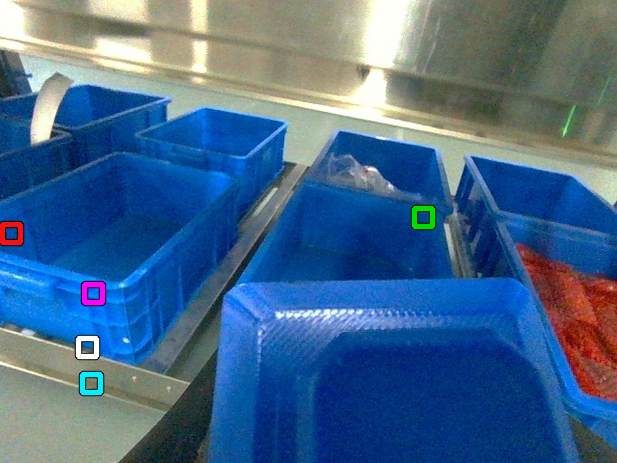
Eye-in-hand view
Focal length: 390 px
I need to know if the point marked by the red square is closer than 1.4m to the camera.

Yes

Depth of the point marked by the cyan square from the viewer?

Estimated at 0.635m.

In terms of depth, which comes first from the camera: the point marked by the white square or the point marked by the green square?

The point marked by the white square is nearer.

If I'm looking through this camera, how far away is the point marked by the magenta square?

The depth is 0.529m.

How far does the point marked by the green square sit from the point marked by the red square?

I'd say 0.795m.

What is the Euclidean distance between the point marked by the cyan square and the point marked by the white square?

Roughly 0.066m.

